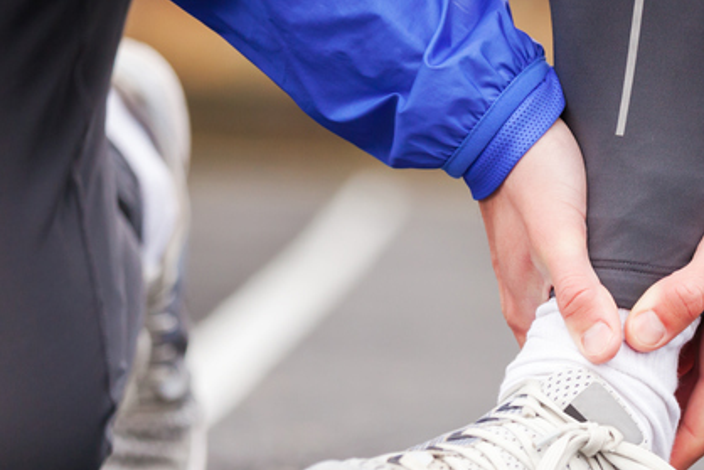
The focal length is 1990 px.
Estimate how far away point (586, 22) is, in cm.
87.3
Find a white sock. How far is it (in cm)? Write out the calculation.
Location: (147, 181)
Opposite edges: (115, 91), (157, 273)
Size in the image = √((157 − 115)² + (273 − 91)²) = 187 px
Physical size ≈ 11.0 cm
Depth = focal length × physical size / size in the image = 1990 × 11.0 / 187 = 117.1 cm
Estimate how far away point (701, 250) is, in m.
0.852
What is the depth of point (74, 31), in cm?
96.2
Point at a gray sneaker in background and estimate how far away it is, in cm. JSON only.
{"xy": [164, 339], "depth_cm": 123.9}
